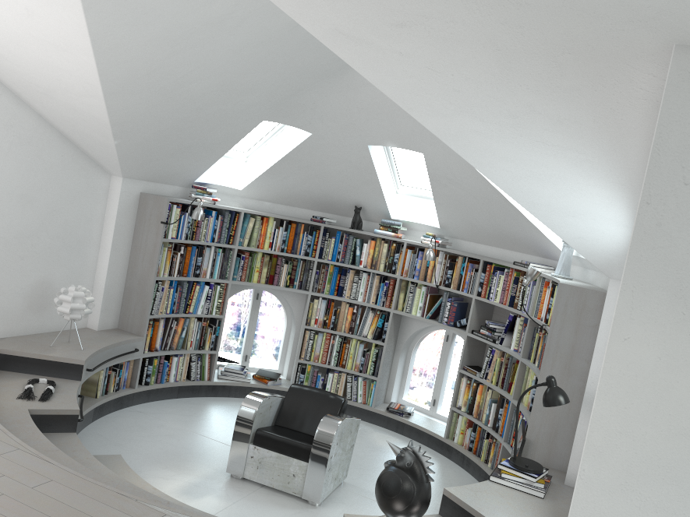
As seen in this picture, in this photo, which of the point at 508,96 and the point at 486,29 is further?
the point at 508,96

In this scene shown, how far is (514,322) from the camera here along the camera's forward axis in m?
6.50

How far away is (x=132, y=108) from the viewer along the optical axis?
5146mm

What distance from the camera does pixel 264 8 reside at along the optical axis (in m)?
4.41

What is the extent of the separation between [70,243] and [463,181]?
3628mm

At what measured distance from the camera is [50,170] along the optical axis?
19.1 feet

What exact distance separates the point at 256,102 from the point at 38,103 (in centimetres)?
171

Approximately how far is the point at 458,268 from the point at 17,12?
15.1 feet

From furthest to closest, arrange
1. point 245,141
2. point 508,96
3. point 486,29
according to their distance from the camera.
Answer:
point 245,141
point 508,96
point 486,29

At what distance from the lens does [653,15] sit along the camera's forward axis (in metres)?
2.45

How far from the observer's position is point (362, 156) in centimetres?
687

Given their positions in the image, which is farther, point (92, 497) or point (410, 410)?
point (410, 410)

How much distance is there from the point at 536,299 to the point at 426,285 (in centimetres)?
165

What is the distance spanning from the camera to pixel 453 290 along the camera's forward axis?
7121mm

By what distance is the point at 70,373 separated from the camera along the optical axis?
5550mm

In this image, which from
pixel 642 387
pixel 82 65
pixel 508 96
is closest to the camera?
pixel 642 387

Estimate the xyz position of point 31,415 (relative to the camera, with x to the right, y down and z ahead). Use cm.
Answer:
(-218, 109, 480)

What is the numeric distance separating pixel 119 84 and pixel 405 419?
454 centimetres

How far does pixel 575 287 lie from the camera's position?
508 cm

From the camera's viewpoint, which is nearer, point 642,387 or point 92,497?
point 642,387

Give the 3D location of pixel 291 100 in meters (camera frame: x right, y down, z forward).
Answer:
(-0.46, -1.38, 6.02)

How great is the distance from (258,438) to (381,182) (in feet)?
9.93

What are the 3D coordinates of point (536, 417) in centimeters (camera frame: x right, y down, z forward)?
(143, 119, 519)
